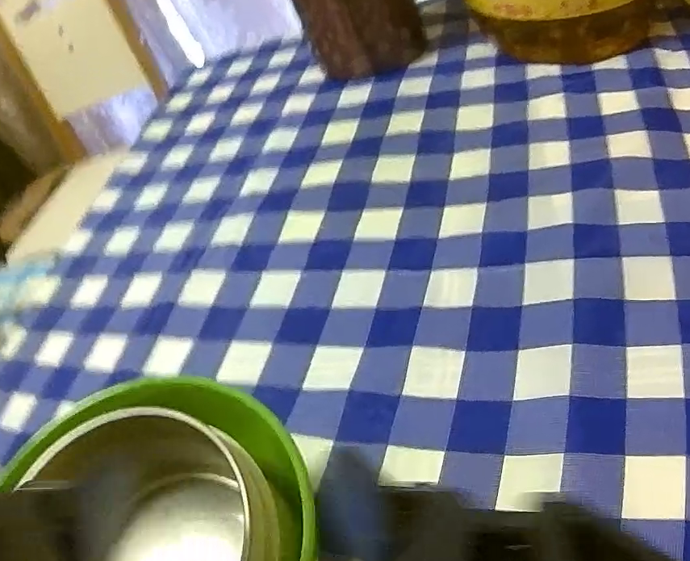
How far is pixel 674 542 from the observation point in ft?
0.636

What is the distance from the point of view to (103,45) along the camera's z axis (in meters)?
1.281

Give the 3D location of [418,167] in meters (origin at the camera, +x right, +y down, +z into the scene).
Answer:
(0.052, -0.078, 0.414)

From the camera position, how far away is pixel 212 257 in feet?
1.360

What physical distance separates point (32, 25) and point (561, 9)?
135.1 centimetres

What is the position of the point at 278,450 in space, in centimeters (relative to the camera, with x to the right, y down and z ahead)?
(-2.0, 5.4, 18.5)

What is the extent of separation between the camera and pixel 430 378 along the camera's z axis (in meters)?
0.292

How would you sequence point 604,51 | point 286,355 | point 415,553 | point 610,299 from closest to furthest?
point 415,553, point 610,299, point 286,355, point 604,51

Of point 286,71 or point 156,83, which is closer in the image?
point 286,71

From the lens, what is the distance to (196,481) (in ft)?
0.688

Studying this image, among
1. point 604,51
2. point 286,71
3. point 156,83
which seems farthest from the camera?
point 156,83

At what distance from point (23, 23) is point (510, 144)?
137.6 centimetres

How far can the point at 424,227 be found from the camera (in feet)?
1.212

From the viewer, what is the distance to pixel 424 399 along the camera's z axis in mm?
284

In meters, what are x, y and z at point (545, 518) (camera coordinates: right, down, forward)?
(0.032, 0.035, 0.084)

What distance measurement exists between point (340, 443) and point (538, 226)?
6.59 inches

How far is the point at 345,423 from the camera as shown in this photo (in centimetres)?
28.8

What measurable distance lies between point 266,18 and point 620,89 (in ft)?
4.258

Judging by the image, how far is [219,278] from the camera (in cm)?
39.4

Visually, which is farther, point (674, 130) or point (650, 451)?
point (674, 130)

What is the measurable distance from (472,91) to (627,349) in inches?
10.45

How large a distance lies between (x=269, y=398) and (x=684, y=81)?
0.368m

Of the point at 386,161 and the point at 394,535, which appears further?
the point at 386,161
